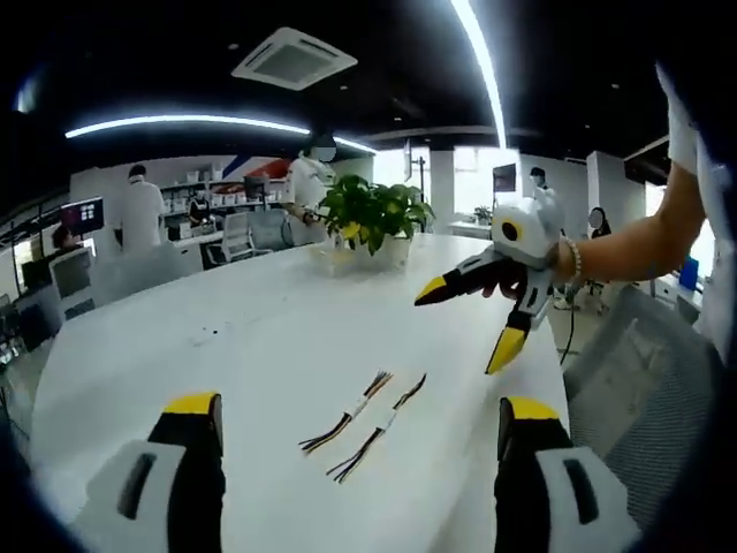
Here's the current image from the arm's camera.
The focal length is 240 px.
Question: Find the difference in distance from the camera, pixel column 468, row 92 versus pixel column 399, row 464. I need it in centimeters. Answer in JSON.
Answer: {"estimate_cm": 241.9}

Question: closest to cam between pixel column 556, row 258 and the white table near column 230, row 311? Answer in JSON.
Answer: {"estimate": "pixel column 556, row 258"}

Question: Distance from camera: which is greater, pixel column 417, row 89 or pixel column 447, row 342? Answer in JSON.
Answer: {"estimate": "pixel column 417, row 89"}

Question: What's the distance to pixel column 430, row 424 from the camera position (centimeters)? Answer in JSON.
Answer: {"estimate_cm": 23.0}

Question: What distance is pixel column 234, row 154 from the camera at (centimeters)? Answer in JSON.
Answer: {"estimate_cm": 472.2}

Question: Using depth, how far is the white table near column 230, row 311 from pixel column 417, row 89 (centimeters)? Answer in JSON.
Answer: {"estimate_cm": 390.2}

